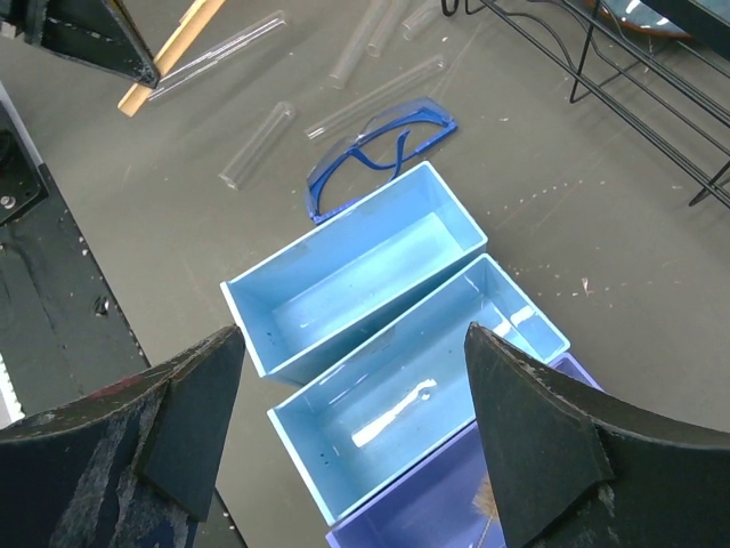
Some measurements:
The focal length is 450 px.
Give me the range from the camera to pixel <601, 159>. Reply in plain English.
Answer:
35.8 centimeters, roughly.
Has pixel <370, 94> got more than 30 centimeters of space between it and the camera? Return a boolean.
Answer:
true
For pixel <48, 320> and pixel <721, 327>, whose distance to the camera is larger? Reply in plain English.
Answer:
Pixel <48, 320>, I'd say.
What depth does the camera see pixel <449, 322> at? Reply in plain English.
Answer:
It's about 33.2 centimeters away.
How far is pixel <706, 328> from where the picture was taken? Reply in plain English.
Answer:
Approximately 30.2 centimeters.
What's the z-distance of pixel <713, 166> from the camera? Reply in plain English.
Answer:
Roughly 33.6 centimeters.
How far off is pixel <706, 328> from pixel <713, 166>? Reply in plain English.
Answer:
Straight line: 12.8 centimeters.
